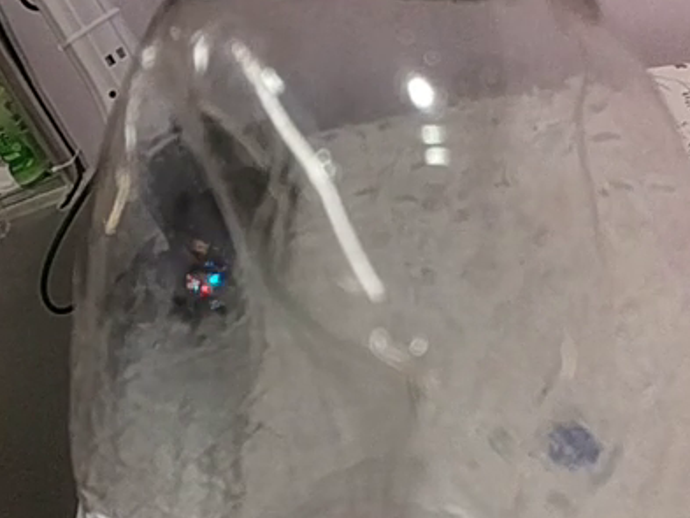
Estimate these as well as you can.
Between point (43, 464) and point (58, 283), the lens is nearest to point (43, 464).
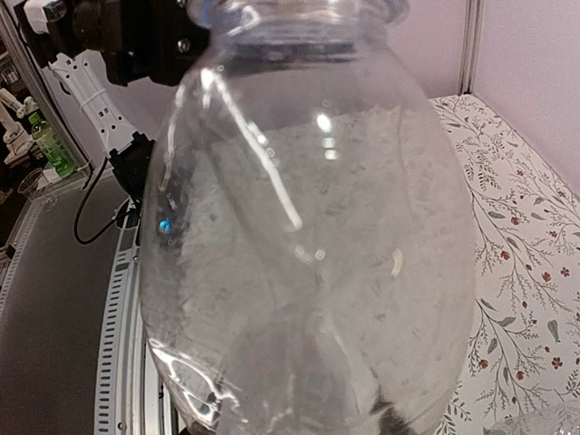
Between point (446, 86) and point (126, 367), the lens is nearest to point (126, 367).
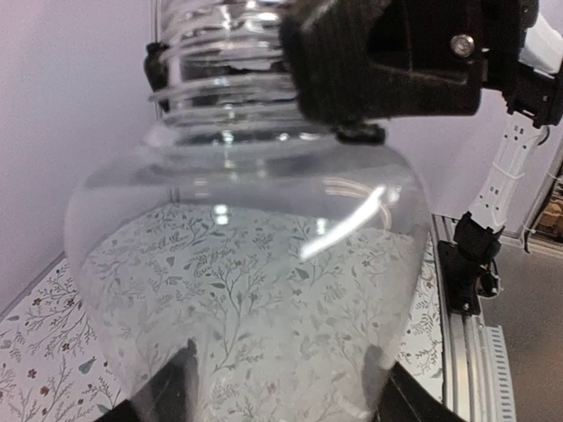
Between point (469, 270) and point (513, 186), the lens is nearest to point (513, 186).
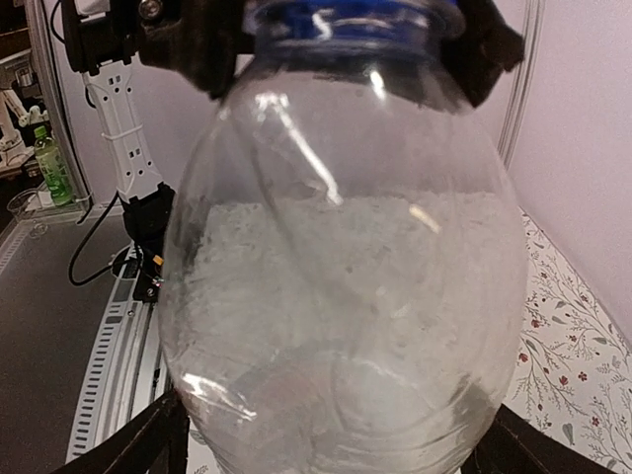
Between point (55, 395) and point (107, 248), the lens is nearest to point (55, 395).
